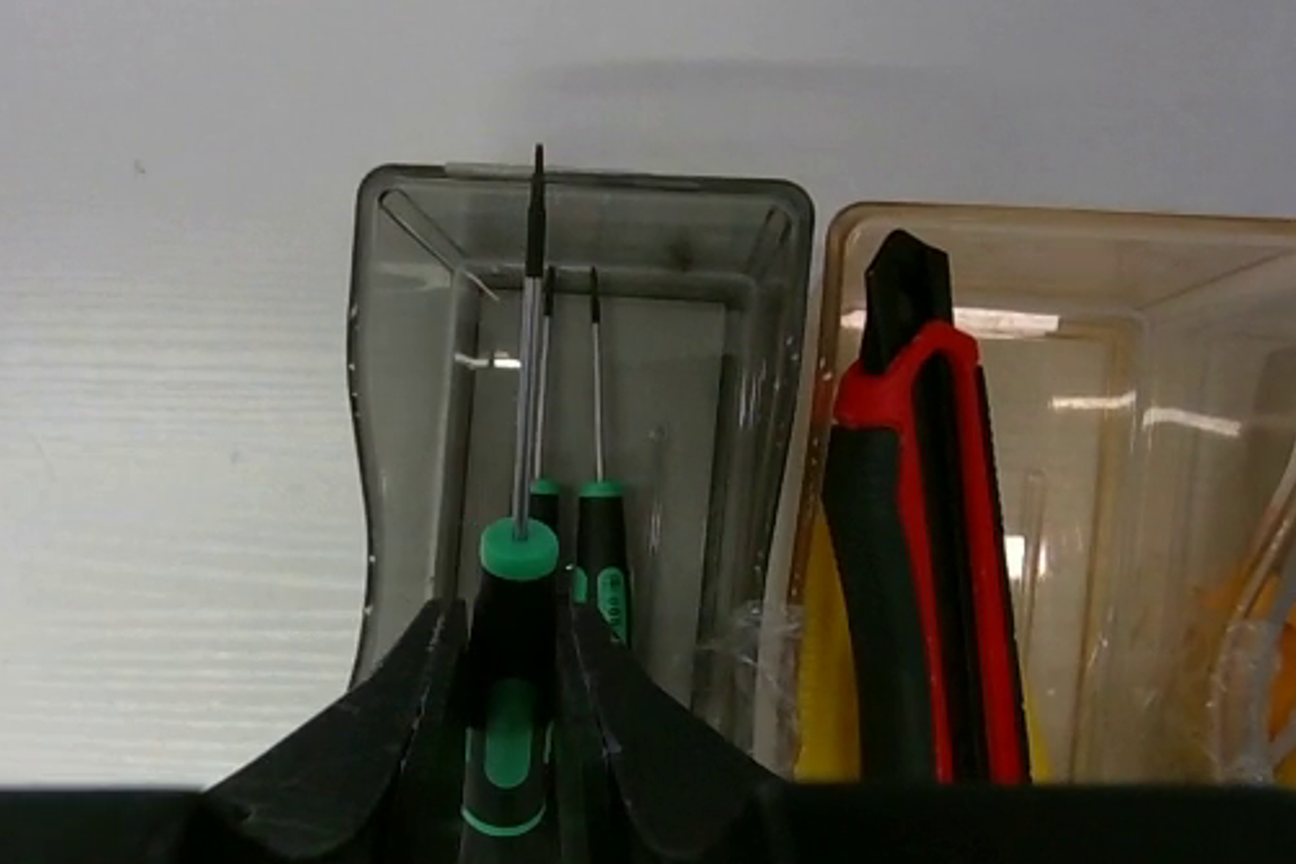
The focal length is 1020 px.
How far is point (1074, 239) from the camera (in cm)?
16.6
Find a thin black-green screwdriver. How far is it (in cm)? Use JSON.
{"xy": [601, 521], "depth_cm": 23.0}
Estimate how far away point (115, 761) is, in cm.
26.1
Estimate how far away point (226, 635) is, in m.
0.26
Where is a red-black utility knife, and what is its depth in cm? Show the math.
Position in the image: (911, 495)
Endpoints: (828, 522), (998, 501)
Apparent size = sqrt((998 - 828)^2 + (522 - 501)^2) = 171 px
Real size ≈ 3.2 cm
Depth = focal length * real size / apparent size = 1020 * 3.2 / 171 = 19.1 cm
